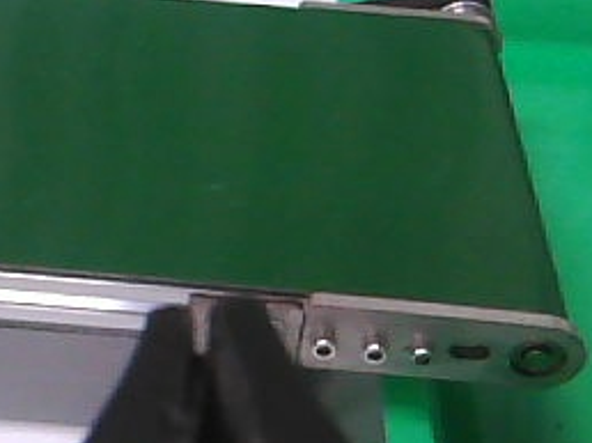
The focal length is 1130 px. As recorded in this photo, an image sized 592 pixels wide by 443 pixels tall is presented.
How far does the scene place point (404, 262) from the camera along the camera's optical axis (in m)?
0.345

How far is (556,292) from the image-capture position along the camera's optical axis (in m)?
0.344

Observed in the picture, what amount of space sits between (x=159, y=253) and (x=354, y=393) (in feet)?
0.309

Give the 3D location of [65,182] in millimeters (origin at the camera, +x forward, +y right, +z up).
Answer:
(352, -72, 12)

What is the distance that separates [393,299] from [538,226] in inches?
2.37

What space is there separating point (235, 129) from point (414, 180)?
0.202 ft

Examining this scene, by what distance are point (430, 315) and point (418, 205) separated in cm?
4.6

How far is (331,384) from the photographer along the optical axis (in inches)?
15.56

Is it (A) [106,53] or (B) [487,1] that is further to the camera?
(B) [487,1]

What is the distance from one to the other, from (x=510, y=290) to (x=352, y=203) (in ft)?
0.180

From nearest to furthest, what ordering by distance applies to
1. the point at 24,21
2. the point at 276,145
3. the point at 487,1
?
the point at 276,145 → the point at 24,21 → the point at 487,1

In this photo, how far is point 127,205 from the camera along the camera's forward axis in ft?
1.143

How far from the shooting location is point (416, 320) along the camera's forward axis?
1.089 feet

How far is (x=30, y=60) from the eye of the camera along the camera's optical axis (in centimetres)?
39.3

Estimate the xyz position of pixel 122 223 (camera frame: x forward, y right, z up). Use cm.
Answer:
(34.3, -5.3, -0.1)

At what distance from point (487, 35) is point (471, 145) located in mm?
71

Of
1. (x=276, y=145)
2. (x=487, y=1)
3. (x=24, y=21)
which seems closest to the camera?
(x=276, y=145)

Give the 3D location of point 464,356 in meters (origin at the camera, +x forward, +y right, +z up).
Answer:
(0.340, 0.048, -0.038)

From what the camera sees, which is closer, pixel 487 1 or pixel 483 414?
pixel 483 414

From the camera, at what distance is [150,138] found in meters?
0.373

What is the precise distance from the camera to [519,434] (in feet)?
1.283

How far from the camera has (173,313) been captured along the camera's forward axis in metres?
0.110

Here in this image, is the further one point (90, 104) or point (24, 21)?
point (24, 21)
